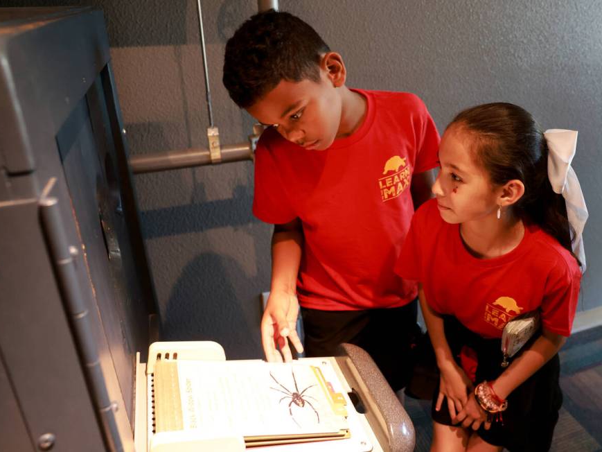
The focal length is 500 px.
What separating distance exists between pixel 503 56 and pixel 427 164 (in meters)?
0.67

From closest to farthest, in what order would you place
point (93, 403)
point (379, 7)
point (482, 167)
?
point (93, 403) → point (482, 167) → point (379, 7)

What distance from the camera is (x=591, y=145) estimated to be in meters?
1.74

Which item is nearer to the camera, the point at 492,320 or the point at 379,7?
the point at 492,320

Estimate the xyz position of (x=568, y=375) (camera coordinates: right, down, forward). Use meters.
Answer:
(0.95, 0.53, 1.77)

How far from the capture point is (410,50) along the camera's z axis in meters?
1.40

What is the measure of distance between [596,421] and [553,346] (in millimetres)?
870

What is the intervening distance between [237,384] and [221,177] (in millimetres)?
770

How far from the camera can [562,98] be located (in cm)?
162

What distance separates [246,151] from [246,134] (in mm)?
261

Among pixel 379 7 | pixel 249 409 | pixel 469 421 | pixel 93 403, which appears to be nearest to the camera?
pixel 93 403

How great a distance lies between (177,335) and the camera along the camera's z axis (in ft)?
5.08

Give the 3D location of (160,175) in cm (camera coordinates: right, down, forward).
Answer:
(-37, -14, 132)

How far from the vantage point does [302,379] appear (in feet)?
2.44

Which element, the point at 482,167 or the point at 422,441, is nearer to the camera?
the point at 482,167

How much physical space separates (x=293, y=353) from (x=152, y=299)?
1.29 ft

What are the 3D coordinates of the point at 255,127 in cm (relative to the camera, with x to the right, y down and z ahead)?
(-10, -21, 109)

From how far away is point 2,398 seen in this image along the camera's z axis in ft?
1.34

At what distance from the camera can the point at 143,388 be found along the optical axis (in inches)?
28.1

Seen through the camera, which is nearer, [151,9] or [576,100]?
[151,9]

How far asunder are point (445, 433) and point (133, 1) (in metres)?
1.17

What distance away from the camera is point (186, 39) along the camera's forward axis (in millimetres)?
1205

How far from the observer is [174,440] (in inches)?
22.3
